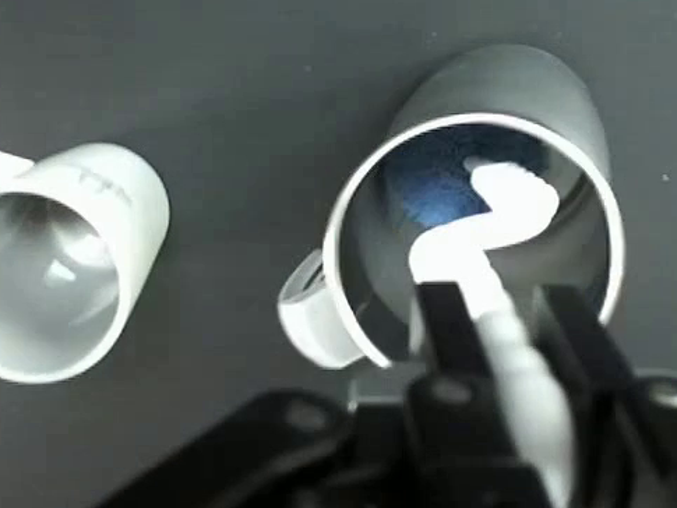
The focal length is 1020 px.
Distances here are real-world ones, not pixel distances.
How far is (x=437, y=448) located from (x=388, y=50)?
41.4cm

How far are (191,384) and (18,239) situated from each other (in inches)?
5.01

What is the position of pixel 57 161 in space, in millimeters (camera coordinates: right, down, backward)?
(-130, -43, -472)

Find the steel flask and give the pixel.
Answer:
(517, 81)

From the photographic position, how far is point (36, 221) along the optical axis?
519 mm

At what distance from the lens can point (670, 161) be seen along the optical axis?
1.713 ft

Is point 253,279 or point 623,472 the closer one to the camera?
point 623,472

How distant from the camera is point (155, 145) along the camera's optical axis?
527 millimetres

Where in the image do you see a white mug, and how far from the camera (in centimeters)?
(98, 211), 41.6 centimeters

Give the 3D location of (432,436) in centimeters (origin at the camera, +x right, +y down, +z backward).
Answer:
(1.1, 2.1, -11.9)

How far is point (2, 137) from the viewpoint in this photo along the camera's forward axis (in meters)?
0.528

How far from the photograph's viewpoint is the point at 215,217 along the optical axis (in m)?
0.538

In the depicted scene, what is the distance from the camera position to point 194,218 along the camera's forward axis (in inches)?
21.18

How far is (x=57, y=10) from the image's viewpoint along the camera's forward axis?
50.8 cm

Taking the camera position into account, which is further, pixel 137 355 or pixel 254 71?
pixel 137 355

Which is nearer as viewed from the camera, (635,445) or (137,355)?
(635,445)

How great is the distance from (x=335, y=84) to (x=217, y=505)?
0.426 meters

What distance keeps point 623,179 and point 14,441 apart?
0.364m

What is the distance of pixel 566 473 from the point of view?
0.463ft
